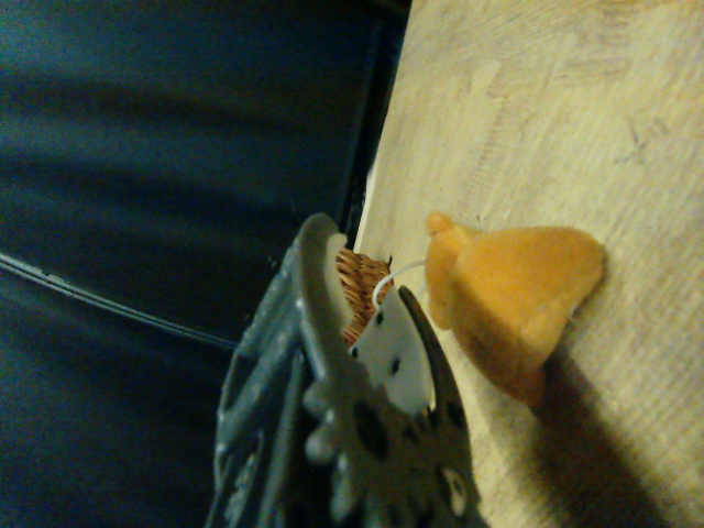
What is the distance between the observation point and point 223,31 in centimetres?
55.3

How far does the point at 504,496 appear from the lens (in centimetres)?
9.6

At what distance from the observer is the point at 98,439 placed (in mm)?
595

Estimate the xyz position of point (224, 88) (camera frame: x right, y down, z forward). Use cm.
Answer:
(-19.2, -28.6, 57.4)

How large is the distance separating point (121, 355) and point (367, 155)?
649 millimetres

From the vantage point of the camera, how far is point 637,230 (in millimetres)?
74

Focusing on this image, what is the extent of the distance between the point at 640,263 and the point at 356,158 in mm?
565

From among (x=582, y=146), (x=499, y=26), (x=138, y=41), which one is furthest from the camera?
(x=138, y=41)

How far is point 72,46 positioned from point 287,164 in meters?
0.44

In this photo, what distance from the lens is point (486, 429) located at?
4.49 inches

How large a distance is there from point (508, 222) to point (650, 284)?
0.07 metres

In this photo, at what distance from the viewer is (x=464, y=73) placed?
0.749 ft

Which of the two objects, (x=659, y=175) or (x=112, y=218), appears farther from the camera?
(x=112, y=218)

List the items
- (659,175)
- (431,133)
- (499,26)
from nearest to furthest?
(659,175)
(499,26)
(431,133)

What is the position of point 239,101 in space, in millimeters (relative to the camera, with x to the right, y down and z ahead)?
(-167, -263, 580)

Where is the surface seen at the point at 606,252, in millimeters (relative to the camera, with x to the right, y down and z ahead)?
(78, 4, 82)

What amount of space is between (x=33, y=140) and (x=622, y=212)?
2.710 feet

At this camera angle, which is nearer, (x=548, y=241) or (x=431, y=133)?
(x=548, y=241)

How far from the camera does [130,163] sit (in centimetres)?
58.8

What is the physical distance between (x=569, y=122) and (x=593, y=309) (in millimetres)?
70

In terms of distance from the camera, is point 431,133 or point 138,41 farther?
point 138,41

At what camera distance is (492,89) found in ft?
0.58

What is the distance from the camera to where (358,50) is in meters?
0.57
